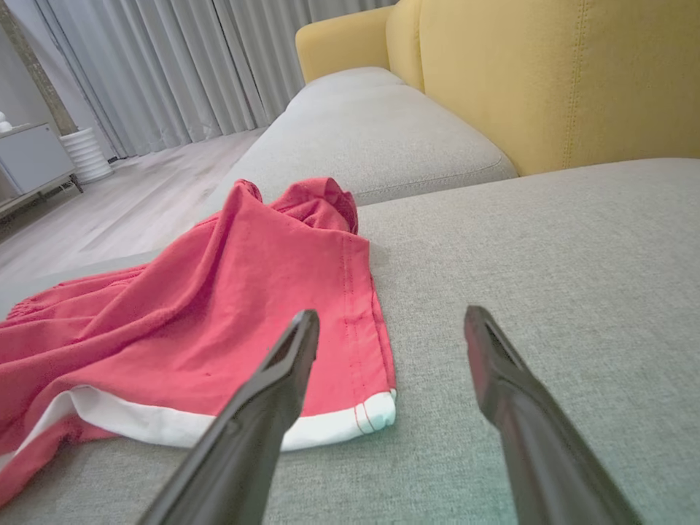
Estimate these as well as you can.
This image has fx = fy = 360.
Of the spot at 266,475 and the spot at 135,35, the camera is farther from the spot at 135,35.
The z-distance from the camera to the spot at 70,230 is 202 centimeters.
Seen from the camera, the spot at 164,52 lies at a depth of 329 centimeters.
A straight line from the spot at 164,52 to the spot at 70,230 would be 204 centimeters long.
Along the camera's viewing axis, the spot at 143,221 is 185 centimeters out.
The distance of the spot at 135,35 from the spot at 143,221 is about 230 centimeters.
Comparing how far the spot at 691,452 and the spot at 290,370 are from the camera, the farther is the spot at 691,452.
